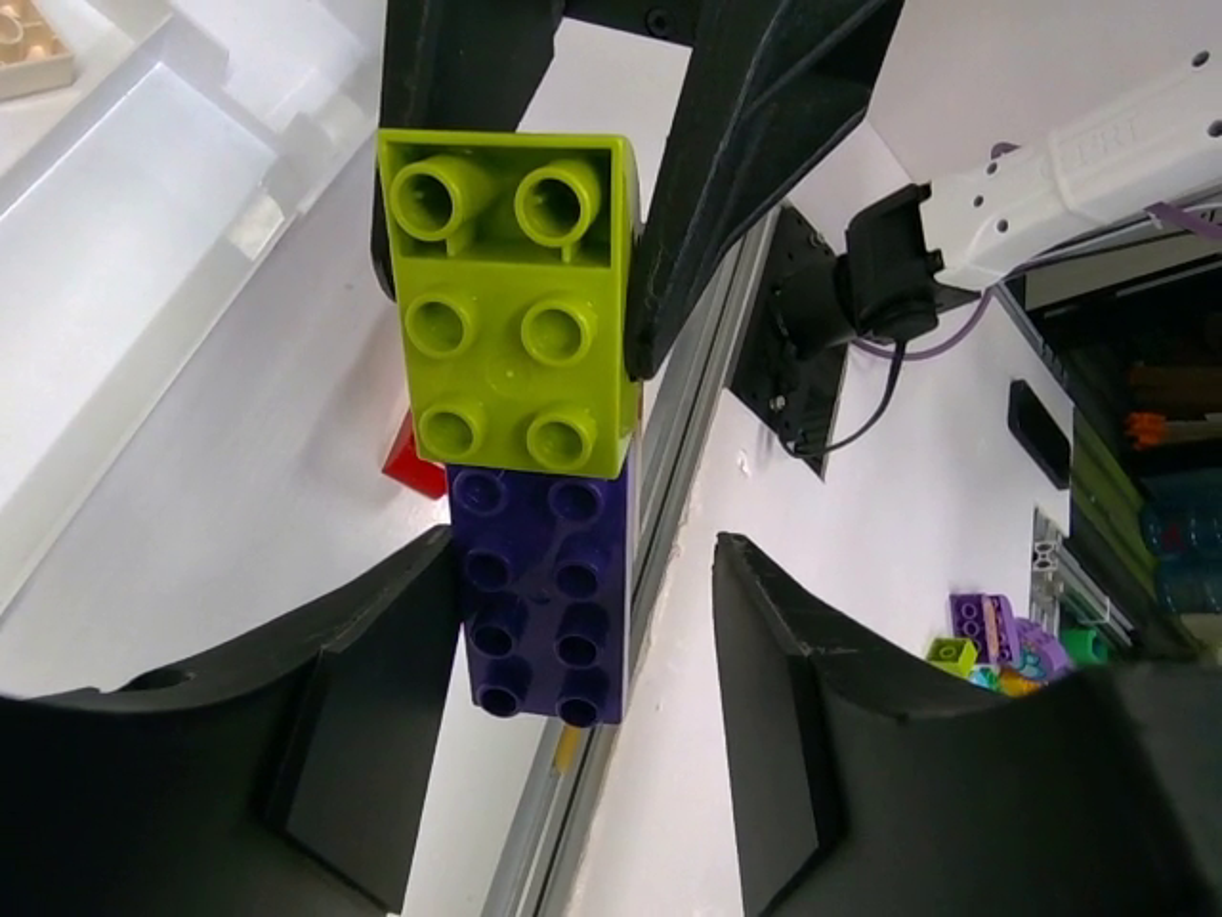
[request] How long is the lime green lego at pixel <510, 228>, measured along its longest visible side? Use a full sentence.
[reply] The longest side of the lime green lego at pixel <510, 228> is approximately 46 mm.
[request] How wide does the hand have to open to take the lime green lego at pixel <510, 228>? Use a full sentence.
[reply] In reality, the lime green lego at pixel <510, 228> is 31 mm wide.
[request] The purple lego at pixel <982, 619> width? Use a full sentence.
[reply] The breadth of the purple lego at pixel <982, 619> is about 59 mm.
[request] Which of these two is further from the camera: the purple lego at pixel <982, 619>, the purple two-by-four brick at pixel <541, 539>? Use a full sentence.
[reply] Between the purple lego at pixel <982, 619> and the purple two-by-four brick at pixel <541, 539>, the object deeper in the scene is the purple lego.
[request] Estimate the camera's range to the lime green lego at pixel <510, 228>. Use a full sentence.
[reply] The distance from the camera to the lime green lego at pixel <510, 228> is 102 mm.
